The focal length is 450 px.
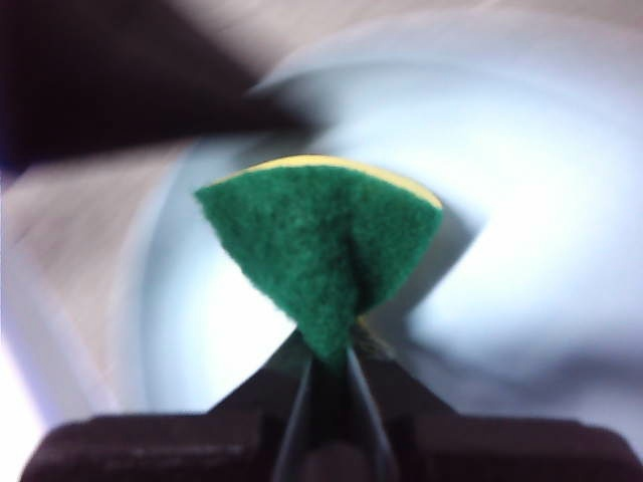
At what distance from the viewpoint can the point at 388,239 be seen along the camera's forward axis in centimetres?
13.5

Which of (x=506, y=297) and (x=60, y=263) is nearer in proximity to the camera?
(x=506, y=297)

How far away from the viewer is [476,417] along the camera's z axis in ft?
0.19

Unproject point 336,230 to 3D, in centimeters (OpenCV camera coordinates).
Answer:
(0.2, -0.3, 12.3)

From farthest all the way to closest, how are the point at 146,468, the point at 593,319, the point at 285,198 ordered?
the point at 593,319 > the point at 285,198 > the point at 146,468

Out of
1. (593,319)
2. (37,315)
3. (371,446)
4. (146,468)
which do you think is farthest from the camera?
(37,315)

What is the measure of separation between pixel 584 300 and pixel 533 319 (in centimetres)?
2.7

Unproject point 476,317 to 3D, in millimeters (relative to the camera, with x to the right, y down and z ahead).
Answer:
(77, 41, 236)

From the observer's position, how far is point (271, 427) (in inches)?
2.49

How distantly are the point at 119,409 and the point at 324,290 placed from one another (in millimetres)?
235

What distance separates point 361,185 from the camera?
13.2 cm

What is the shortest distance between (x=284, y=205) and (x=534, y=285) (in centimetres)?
16.5

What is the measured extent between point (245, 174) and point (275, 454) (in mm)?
85

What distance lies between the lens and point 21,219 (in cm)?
39.3

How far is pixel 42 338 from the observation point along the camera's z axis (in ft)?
1.12

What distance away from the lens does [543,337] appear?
0.23 metres

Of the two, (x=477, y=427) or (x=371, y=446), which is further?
(x=371, y=446)

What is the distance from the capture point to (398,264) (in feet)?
0.45

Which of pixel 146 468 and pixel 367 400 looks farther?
pixel 367 400

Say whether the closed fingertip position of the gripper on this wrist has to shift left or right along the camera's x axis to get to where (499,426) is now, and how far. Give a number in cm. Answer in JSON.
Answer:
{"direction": "right", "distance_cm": 2.2}

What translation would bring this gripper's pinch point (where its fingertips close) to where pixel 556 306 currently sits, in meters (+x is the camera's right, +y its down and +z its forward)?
(0.116, 0.008, 0.098)

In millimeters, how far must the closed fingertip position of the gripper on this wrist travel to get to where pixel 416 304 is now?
116

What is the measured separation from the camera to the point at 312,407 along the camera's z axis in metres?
0.11

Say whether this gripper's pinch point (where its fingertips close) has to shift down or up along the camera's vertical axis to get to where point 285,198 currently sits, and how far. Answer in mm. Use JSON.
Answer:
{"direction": "up", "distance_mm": 37}

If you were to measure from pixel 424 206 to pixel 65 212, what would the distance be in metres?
0.35

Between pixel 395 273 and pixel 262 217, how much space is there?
0.04 m

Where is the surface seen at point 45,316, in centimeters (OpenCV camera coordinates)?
(-21.7, 5.9, 34.8)
